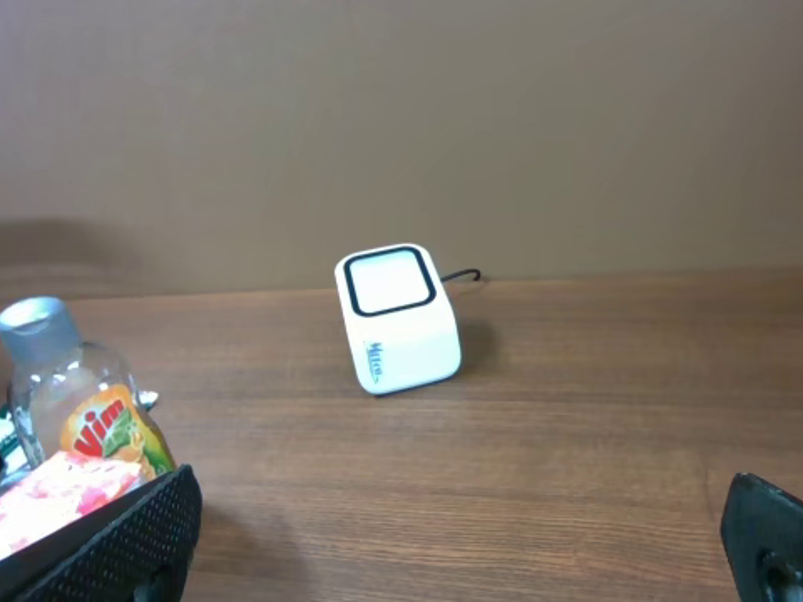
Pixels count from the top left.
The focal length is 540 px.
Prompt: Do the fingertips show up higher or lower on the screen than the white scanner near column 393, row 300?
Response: Lower

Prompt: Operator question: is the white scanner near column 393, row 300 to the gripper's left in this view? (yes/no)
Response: Yes

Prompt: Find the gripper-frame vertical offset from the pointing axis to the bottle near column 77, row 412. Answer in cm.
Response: down: 10.2

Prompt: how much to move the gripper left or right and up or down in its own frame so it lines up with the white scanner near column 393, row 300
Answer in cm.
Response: left: 6.0 / down: 12.0

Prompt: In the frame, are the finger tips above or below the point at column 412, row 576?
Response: Above

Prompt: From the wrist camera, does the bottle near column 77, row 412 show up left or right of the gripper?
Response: left

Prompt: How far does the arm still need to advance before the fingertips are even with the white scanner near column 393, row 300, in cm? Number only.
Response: 34.7

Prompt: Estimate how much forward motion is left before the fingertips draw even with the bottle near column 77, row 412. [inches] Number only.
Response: 6.3

